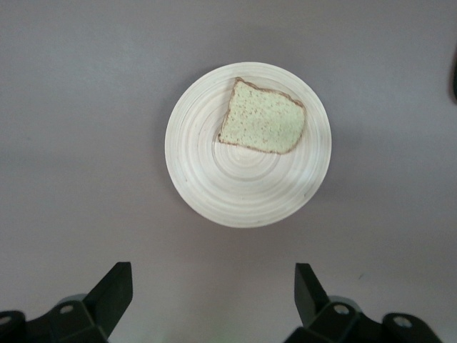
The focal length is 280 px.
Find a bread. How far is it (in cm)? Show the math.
Pixel: (264, 121)
Edge pixels: (227, 109), (302, 132)
Size in the image = sqrt((302 - 227)^2 + (132 - 109)^2) = 78 px
Actual size ≈ 13.9 cm
Depth = focal length * actual size / size in the image = 280 * 13.9 / 78 = 49.9 cm
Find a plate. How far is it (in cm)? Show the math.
Pixel: (240, 187)
Edge pixels: (165, 145), (330, 145)
Size in the image = 330 - 165 = 165 px
Actual size ≈ 30.0 cm
Depth = focal length * actual size / size in the image = 280 * 30.0 / 165 = 50.9 cm
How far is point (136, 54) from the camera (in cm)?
48.4
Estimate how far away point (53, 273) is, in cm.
58.1
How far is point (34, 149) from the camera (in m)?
0.512
